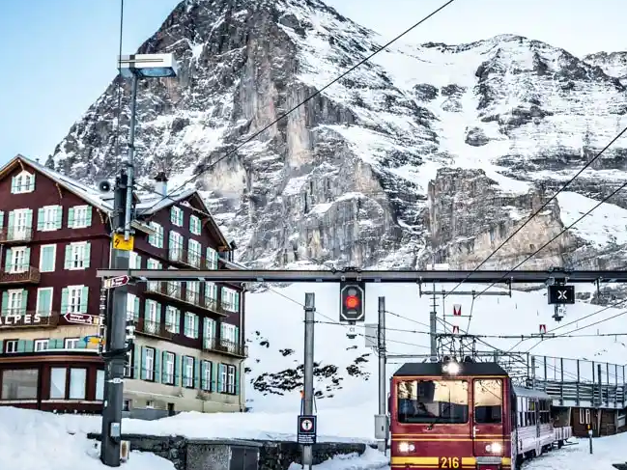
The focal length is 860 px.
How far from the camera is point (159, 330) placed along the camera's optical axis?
51.4 meters

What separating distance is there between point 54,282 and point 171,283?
6.97 m

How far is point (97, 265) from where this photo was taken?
50.3 metres

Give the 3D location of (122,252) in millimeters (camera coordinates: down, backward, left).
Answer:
(390, -18920, 4171)

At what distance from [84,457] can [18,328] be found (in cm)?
3461

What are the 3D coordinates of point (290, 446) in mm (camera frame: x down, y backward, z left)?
(6870, -27614, 753)

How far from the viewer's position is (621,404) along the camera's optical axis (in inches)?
2359

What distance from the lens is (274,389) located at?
253 feet

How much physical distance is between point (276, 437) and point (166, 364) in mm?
20457

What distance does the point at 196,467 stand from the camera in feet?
63.5

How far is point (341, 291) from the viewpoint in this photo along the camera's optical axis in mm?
20135

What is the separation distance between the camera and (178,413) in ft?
168

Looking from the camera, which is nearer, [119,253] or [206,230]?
[119,253]

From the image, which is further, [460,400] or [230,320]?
[230,320]

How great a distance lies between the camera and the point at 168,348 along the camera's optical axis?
52.4 m

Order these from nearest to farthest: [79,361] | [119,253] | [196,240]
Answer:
1. [119,253]
2. [79,361]
3. [196,240]

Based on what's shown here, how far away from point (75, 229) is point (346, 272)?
33.8 meters

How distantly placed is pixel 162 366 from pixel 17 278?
9817 mm

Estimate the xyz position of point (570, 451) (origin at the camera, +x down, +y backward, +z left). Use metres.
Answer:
(11.72, -45.56, -13.92)

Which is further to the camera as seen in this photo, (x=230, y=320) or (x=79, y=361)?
(x=230, y=320)

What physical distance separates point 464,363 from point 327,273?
4483mm

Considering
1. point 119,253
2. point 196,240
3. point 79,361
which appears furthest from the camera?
point 196,240

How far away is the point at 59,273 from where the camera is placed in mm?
50557
